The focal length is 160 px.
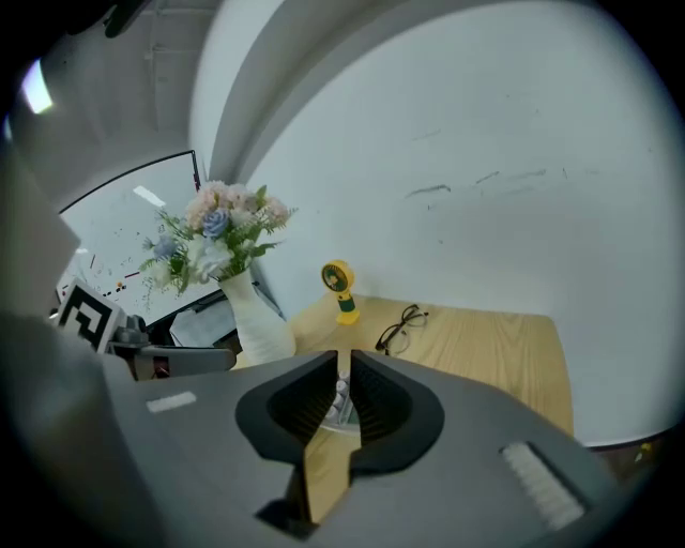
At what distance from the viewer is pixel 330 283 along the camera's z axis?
355mm

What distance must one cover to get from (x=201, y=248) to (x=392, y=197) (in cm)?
32.4

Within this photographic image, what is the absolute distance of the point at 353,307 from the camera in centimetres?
36.9

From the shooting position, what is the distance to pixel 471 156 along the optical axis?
0.179m

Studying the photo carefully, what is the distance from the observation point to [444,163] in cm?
21.0

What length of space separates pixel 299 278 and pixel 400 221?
50.8cm

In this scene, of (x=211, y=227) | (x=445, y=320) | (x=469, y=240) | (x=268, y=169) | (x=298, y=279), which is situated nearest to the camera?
(x=211, y=227)

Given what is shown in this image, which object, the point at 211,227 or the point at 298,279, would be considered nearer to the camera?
the point at 211,227

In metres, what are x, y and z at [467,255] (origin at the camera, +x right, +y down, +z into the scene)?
(0.215, -0.028, 0.244)

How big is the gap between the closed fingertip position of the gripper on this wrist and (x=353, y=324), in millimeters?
254

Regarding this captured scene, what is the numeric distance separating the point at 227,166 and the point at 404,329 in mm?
1059

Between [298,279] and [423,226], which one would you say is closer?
[423,226]

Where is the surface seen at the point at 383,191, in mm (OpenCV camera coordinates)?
(78, -162, 302)

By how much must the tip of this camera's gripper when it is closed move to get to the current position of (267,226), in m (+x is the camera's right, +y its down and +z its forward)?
(-0.107, -0.118, 0.112)

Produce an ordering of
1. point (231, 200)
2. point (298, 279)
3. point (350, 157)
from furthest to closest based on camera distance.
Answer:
point (298, 279), point (350, 157), point (231, 200)

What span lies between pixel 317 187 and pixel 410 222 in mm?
270

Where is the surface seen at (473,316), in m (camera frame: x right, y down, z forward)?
(0.240, 0.085, 0.249)

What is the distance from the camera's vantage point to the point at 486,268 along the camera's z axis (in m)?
0.227

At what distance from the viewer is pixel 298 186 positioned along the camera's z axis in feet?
1.505

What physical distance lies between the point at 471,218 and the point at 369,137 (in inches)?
9.64

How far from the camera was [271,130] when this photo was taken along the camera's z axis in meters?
0.426

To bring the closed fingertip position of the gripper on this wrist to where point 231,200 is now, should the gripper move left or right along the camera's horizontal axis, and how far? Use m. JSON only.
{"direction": "left", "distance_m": 0.151}

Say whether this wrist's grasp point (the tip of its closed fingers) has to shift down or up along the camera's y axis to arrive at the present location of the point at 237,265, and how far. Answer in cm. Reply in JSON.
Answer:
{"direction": "up", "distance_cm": 6.1}

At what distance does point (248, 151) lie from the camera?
1.871 feet

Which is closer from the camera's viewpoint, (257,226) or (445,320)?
(257,226)

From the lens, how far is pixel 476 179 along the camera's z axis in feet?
0.619

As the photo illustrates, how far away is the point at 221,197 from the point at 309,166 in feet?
0.966
